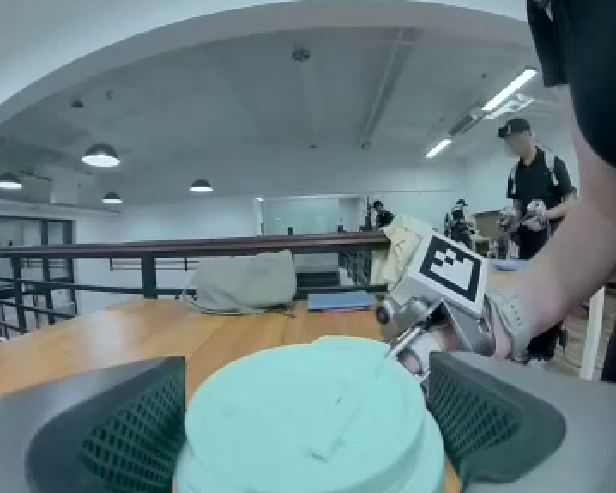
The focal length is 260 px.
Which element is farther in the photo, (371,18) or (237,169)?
(237,169)

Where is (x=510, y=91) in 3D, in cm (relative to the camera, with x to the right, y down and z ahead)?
(275.6, -208.1, 260.1)

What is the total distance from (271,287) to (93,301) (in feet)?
25.40

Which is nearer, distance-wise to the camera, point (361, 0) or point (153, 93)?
point (361, 0)

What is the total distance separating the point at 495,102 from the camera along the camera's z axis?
9.578 feet

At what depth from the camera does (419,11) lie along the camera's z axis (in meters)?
0.98

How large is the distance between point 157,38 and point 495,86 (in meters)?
4.79

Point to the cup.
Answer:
[309,478]

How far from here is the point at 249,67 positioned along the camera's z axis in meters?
3.10

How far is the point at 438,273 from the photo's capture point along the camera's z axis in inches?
7.55

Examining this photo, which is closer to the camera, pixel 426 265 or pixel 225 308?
pixel 426 265

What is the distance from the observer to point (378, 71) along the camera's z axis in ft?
10.74

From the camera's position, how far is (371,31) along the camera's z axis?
2.49 metres

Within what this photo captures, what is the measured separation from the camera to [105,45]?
104.2 centimetres

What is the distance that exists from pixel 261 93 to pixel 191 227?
347.0 cm

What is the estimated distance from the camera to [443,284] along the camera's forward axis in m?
0.19

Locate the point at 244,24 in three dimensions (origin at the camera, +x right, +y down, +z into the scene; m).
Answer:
(-0.353, -1.177, 1.094)

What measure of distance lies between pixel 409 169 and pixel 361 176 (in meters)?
1.22
